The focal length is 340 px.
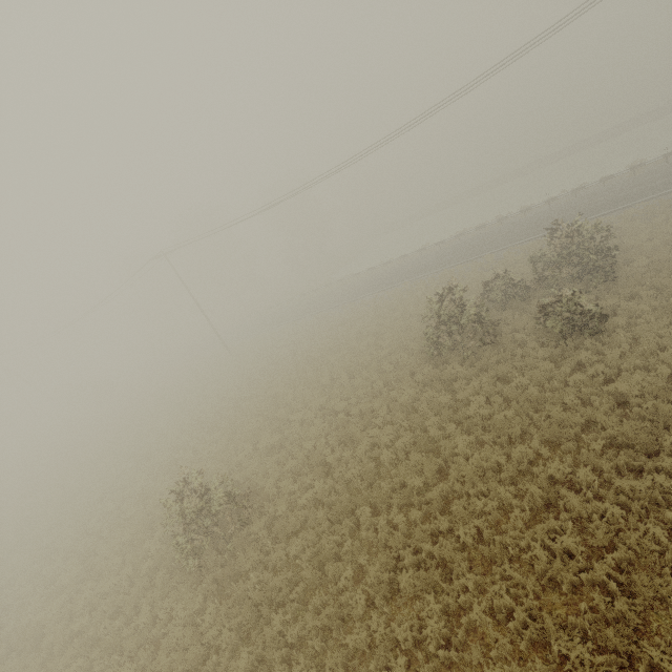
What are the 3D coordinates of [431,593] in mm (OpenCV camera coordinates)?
(2259, 6129, 7988)

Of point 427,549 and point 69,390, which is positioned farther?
point 69,390

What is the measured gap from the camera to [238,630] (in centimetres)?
920

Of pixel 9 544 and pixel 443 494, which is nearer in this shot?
pixel 443 494

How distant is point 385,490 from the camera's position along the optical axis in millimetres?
10609

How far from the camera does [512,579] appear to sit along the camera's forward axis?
7.36 meters

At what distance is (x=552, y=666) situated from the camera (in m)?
5.99

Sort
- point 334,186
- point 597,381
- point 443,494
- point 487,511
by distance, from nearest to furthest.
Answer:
point 487,511
point 443,494
point 597,381
point 334,186

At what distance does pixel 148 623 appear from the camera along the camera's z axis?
1064 cm

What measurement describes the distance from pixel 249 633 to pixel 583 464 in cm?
1018

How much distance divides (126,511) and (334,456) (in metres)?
12.2

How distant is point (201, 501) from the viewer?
11.5m

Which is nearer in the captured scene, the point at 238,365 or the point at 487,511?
the point at 487,511

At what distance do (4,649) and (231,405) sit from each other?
536 inches

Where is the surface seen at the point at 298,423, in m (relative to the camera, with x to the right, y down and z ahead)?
(-1.84, 4.33, 16.58)

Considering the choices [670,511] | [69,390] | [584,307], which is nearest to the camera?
[670,511]
